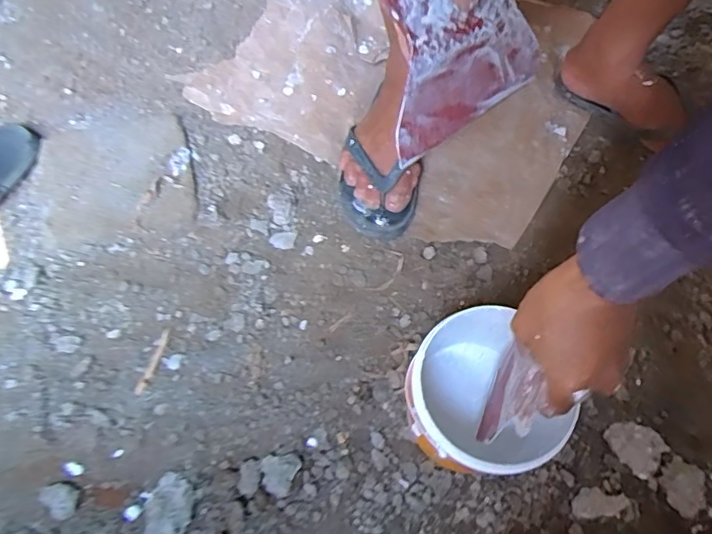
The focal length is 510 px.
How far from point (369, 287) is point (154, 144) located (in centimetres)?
36.0

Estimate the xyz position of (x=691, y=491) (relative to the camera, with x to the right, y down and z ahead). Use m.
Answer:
(0.371, 0.248, 0.566)

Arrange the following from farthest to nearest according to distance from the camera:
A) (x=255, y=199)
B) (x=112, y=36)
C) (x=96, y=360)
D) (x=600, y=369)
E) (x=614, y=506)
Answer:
(x=112, y=36) > (x=255, y=199) > (x=96, y=360) > (x=614, y=506) > (x=600, y=369)

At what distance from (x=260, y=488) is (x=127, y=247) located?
34.4cm

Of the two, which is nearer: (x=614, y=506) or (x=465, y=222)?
(x=614, y=506)

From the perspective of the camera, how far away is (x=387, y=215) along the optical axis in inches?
27.21

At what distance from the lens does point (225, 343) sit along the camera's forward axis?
63.0cm

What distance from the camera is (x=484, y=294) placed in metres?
0.684

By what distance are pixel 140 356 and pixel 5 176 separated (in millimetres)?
309

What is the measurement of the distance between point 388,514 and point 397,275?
0.944ft

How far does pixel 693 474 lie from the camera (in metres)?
0.575

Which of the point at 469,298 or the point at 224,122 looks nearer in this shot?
the point at 469,298

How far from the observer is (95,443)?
0.576 m

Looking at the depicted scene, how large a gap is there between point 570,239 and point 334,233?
33.1 cm

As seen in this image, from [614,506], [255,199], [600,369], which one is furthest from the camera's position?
[255,199]

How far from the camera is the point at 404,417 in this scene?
614mm

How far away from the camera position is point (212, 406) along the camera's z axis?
602 millimetres

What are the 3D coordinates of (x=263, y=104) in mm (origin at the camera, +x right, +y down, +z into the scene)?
(-138, -244, 768)

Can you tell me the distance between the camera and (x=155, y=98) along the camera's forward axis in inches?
29.84

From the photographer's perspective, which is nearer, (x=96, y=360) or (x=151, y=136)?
(x=96, y=360)

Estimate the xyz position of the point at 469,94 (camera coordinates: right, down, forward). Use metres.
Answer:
(0.094, -0.143, 0.425)

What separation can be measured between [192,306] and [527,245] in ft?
1.493

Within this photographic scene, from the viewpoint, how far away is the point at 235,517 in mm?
556
